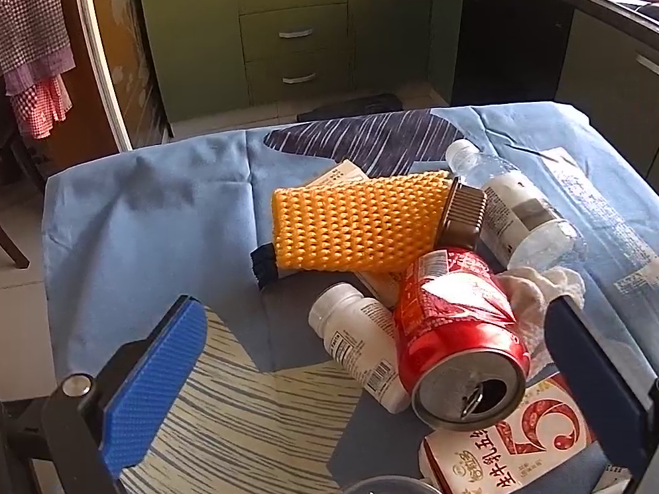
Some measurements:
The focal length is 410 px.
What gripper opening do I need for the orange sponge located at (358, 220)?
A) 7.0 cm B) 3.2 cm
A) 7.0 cm
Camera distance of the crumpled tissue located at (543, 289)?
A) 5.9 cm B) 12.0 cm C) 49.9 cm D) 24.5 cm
D) 24.5 cm
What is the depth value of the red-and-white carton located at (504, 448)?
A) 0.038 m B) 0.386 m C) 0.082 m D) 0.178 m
D) 0.178 m
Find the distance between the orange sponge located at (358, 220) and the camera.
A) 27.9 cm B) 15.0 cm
A) 27.9 cm
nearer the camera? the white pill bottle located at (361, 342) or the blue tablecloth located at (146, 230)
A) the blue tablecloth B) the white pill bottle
B) the white pill bottle
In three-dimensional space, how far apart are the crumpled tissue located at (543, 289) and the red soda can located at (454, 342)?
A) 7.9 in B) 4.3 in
B) 4.3 in
